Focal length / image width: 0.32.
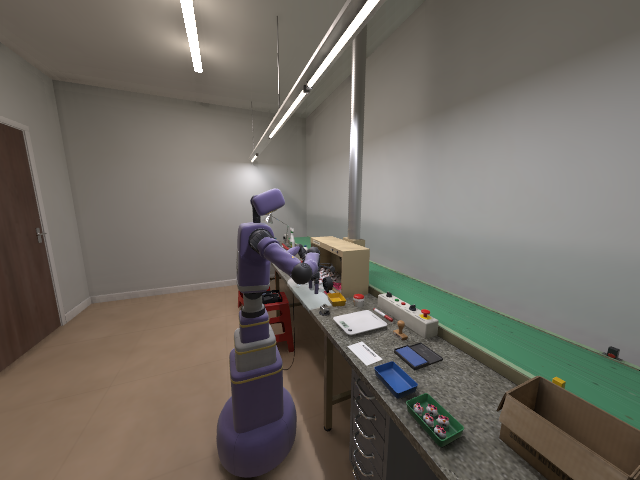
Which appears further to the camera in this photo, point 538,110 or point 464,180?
point 464,180

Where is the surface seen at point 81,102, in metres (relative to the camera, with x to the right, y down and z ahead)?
(-2.831, -1.632, 2.712)

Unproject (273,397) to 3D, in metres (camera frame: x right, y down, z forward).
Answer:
(-0.239, 0.811, 1.177)

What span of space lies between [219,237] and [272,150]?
1603 mm

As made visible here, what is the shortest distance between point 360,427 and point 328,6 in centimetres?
258.7

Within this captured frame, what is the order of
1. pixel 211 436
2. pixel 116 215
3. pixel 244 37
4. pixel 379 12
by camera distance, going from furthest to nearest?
pixel 116 215
pixel 244 37
pixel 379 12
pixel 211 436

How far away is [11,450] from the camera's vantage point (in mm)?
1244

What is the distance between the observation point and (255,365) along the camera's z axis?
1.142m

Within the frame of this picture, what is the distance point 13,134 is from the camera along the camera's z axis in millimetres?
2056

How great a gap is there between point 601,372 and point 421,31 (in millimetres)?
2091

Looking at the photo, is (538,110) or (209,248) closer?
(538,110)

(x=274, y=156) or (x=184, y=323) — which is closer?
(x=184, y=323)

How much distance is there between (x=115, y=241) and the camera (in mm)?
3038

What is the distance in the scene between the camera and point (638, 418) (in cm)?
58.6

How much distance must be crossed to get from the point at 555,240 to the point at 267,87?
3042mm

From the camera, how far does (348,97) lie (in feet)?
8.306

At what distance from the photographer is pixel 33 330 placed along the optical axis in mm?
2128

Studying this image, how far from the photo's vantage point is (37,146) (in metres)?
2.318

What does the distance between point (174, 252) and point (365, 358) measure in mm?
3366

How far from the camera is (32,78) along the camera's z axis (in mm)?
2312

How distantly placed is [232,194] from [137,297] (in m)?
1.967

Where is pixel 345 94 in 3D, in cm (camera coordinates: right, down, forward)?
(28.9, -164.7, 258.6)

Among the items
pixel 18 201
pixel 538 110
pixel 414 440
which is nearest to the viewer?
pixel 414 440
